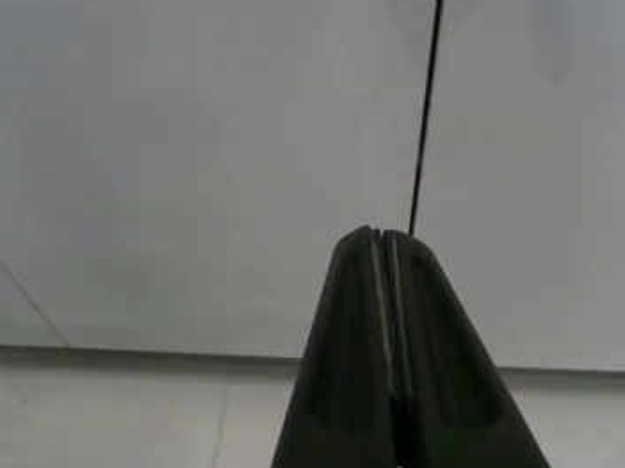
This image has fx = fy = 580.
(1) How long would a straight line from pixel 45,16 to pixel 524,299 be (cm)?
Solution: 53.5
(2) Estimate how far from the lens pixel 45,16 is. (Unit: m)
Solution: 0.380
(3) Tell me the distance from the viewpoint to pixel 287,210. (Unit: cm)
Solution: 53.1
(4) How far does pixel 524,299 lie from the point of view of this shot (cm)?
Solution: 64.6
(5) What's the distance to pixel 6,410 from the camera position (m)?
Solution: 0.749
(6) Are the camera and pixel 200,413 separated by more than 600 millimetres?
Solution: Yep.
